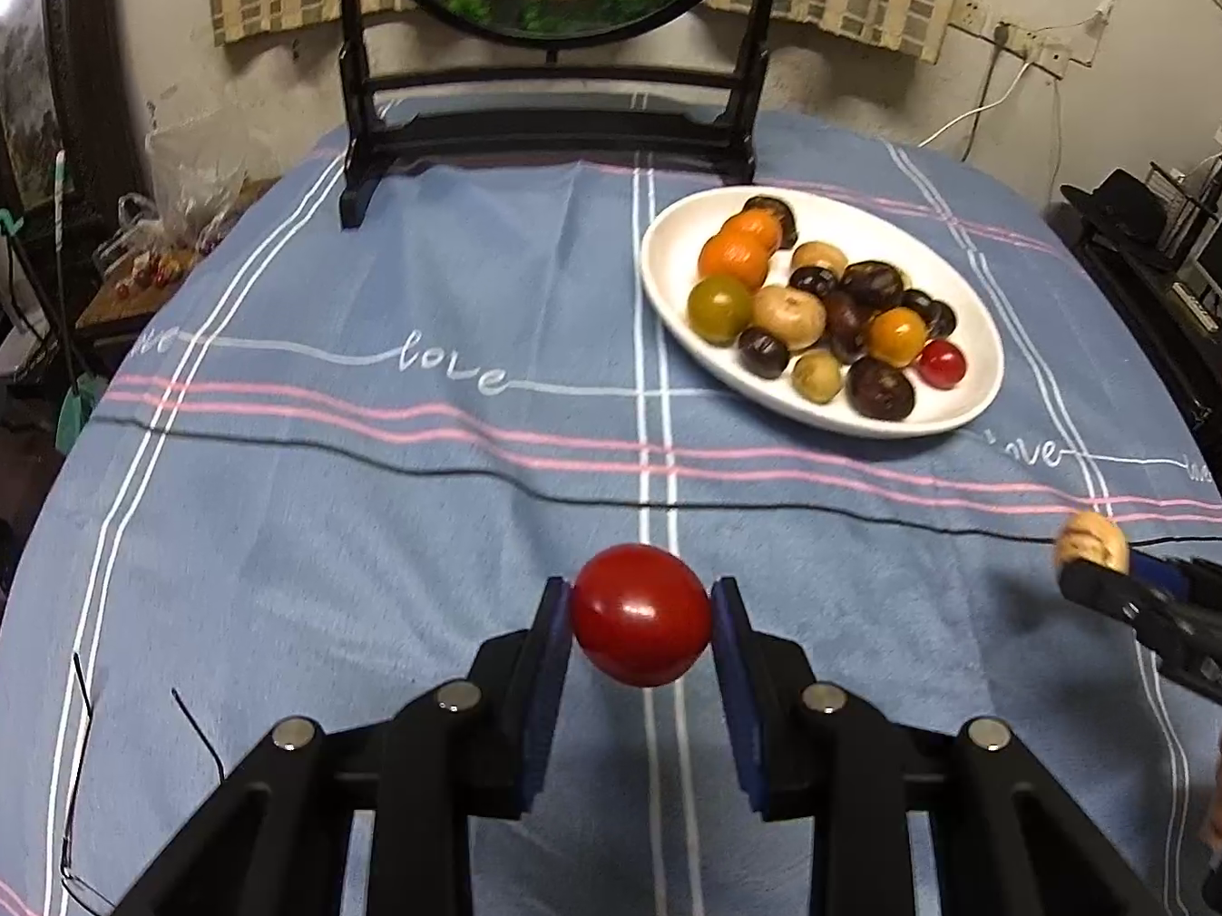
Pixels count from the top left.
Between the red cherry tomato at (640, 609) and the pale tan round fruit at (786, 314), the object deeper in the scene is the pale tan round fruit.
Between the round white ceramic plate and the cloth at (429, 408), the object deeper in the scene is the round white ceramic plate.
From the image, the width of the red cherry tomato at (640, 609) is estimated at 3 cm.
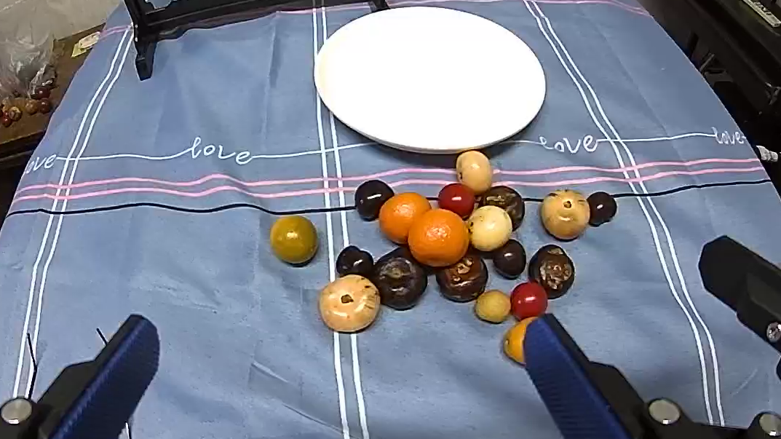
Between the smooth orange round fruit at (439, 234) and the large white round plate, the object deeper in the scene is the large white round plate.
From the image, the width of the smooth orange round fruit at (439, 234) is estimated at 5 cm.
